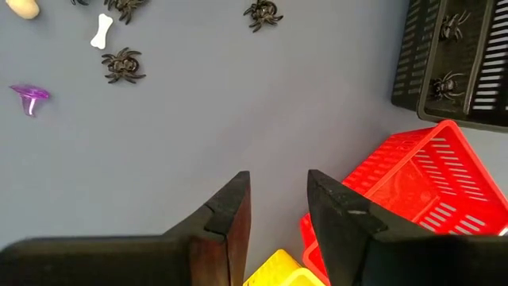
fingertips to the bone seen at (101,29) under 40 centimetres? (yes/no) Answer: yes
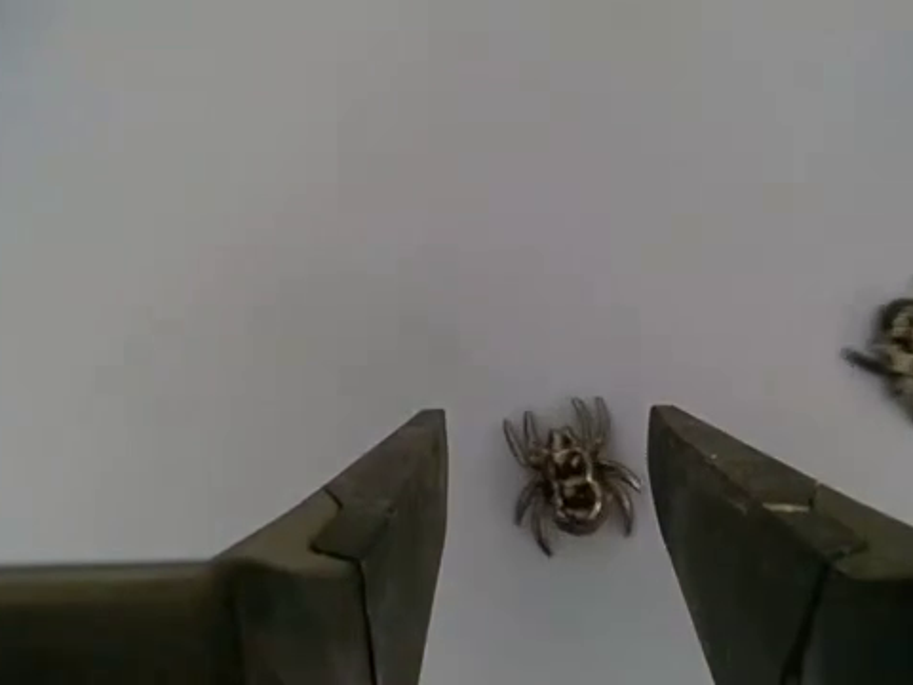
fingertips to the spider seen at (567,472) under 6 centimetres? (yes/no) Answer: yes
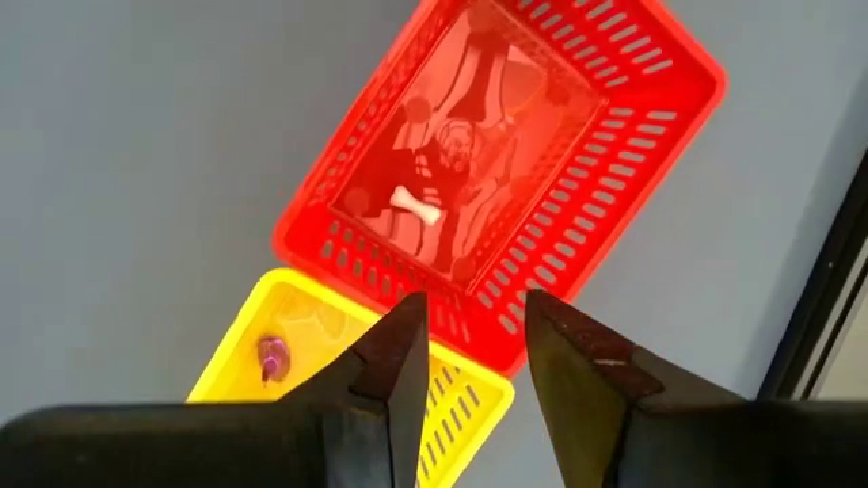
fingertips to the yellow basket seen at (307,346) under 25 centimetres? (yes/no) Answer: yes
